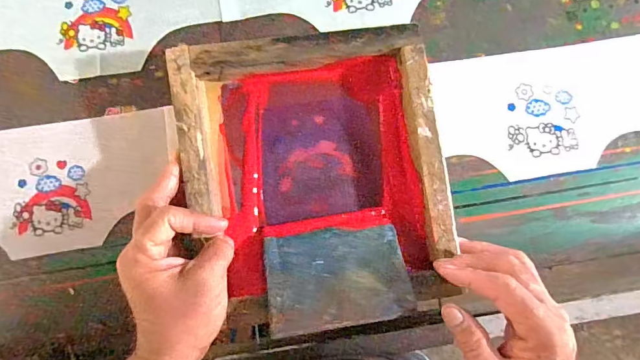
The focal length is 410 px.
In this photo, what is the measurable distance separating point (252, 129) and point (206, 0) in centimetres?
16.2

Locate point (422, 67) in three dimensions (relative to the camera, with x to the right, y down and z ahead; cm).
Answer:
(9.3, -10.3, 37.5)

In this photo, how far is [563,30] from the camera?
451 mm

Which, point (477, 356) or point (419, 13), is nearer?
point (477, 356)

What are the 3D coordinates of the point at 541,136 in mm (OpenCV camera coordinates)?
(233, -45, 431)

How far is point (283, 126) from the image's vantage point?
416 mm

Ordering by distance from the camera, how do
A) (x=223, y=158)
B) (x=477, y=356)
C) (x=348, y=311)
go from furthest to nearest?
(x=223, y=158) > (x=348, y=311) > (x=477, y=356)

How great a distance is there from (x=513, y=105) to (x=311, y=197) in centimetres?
23.5

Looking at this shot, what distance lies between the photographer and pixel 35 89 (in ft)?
1.45

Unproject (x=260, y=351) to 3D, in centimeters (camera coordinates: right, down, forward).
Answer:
(-5.6, 15.9, 38.2)

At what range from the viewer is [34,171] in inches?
16.75

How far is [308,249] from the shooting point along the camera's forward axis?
38.8 cm

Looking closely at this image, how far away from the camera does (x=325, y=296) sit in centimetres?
35.5

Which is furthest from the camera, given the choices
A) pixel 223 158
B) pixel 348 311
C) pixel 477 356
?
pixel 223 158

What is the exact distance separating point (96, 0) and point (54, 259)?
0.28 meters

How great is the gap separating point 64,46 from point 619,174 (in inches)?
23.89

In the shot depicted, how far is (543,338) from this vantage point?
28.9 cm

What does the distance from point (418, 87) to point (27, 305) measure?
0.45 m

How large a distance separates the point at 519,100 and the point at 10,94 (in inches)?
21.53

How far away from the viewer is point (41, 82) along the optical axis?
0.44 m

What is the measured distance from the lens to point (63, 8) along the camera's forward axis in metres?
0.45

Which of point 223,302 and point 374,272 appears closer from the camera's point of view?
point 223,302
